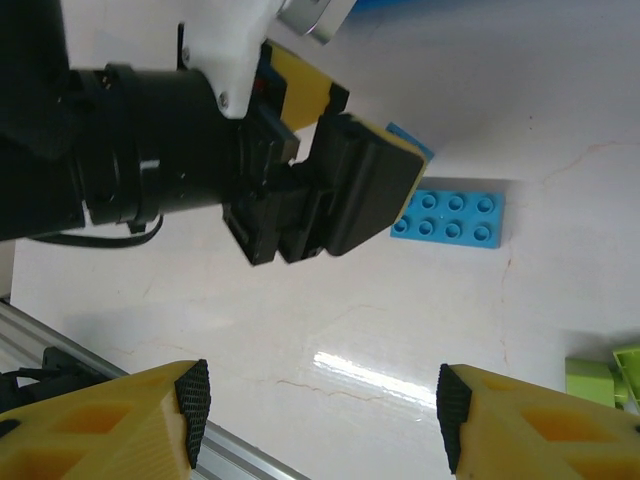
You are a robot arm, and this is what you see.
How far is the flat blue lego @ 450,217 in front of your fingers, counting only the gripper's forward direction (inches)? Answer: Roughly 5.8 inches.
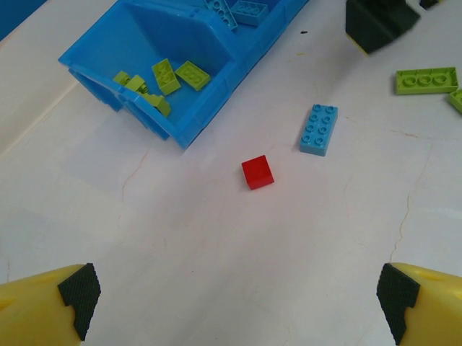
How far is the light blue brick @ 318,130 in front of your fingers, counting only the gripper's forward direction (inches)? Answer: Roughly 10.7 inches.
